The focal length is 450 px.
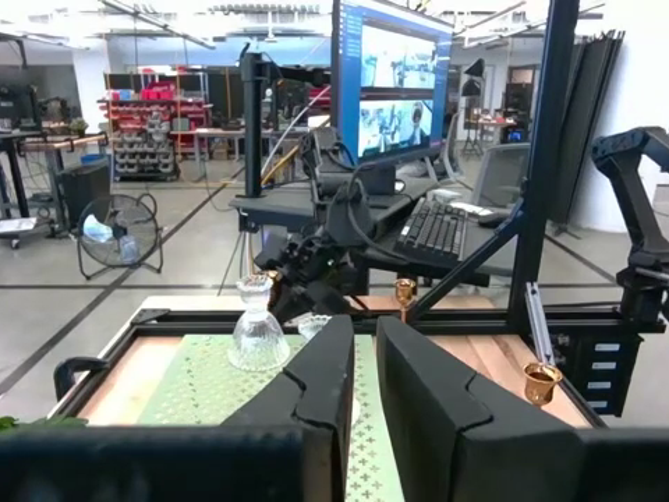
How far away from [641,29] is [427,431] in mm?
3355

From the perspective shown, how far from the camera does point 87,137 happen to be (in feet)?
11.207

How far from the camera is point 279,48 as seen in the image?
14.416ft

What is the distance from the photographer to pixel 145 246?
9.866 feet

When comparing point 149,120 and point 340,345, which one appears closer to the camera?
point 340,345

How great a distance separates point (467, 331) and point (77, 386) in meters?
0.617

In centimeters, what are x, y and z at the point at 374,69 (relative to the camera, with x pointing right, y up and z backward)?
(8.6, 39.8, -99.3)

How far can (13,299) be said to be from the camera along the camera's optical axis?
2475 millimetres

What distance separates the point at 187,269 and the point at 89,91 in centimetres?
255.1

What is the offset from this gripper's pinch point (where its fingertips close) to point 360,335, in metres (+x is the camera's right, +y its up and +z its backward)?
(0.034, -0.117, -0.626)

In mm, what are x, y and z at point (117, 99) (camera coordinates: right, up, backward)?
(-1905, 1328, -3911)

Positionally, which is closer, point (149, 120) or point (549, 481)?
point (549, 481)

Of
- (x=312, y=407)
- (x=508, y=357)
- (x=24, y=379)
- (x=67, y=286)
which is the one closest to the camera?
(x=312, y=407)

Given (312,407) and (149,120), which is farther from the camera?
(149,120)

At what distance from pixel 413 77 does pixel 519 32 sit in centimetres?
345.1

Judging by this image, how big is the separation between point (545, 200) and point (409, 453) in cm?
72.0

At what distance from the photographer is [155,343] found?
2.332 ft

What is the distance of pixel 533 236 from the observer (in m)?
0.734

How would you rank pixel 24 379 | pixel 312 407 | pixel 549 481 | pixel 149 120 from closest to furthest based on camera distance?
pixel 549 481 → pixel 312 407 → pixel 24 379 → pixel 149 120

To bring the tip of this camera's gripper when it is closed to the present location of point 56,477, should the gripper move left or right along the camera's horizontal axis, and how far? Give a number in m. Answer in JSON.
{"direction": "left", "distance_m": 0.030}

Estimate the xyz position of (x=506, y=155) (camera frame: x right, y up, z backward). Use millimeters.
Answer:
(737, 409, -1952)

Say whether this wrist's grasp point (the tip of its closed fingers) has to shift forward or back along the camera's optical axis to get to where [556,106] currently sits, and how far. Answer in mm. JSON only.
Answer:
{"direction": "forward", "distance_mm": 562}

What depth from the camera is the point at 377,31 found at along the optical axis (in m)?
0.972

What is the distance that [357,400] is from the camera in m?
0.583

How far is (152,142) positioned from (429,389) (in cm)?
447.9

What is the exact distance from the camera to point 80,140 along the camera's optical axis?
330.3cm

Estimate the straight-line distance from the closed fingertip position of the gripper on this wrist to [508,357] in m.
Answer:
0.692
